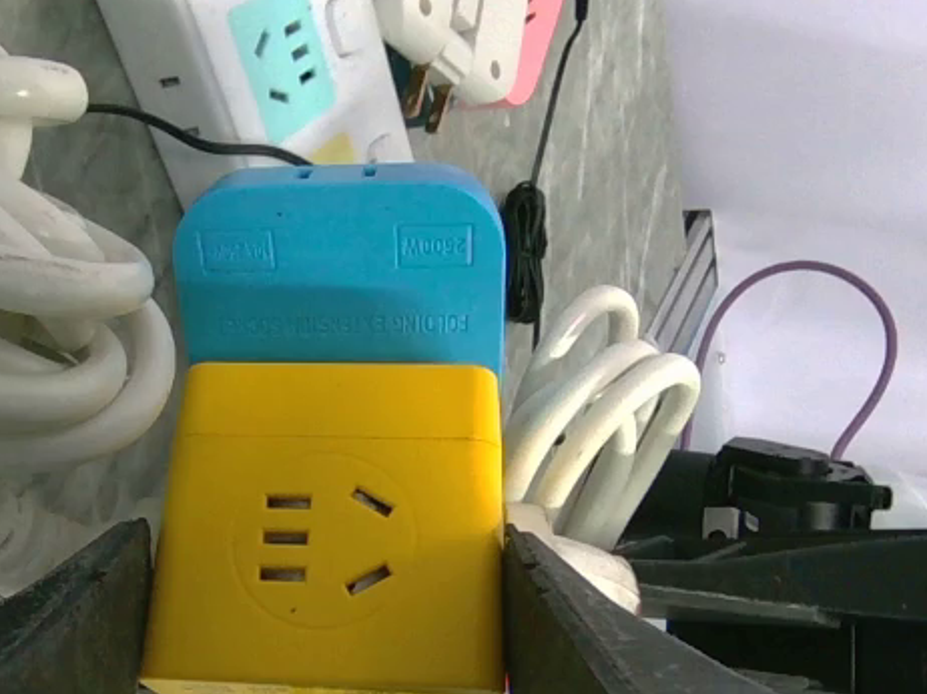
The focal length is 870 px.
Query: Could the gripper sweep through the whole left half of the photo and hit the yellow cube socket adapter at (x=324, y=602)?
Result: Yes.
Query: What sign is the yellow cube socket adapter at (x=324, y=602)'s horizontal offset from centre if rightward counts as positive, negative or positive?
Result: Negative.
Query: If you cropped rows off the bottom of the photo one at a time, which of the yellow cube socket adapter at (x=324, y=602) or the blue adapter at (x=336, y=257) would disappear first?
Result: The yellow cube socket adapter.
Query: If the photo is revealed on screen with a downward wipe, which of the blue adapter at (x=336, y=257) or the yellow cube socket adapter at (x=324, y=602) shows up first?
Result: The blue adapter.
